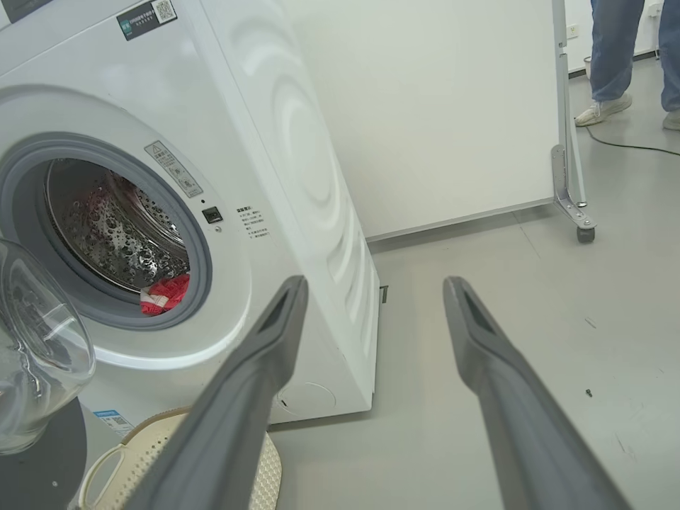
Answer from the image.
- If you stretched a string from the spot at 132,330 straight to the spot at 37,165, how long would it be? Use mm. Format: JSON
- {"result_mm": 291}
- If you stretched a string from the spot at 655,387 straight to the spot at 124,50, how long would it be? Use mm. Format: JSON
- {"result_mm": 889}
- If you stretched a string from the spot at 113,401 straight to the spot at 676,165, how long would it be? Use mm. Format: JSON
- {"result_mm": 1750}
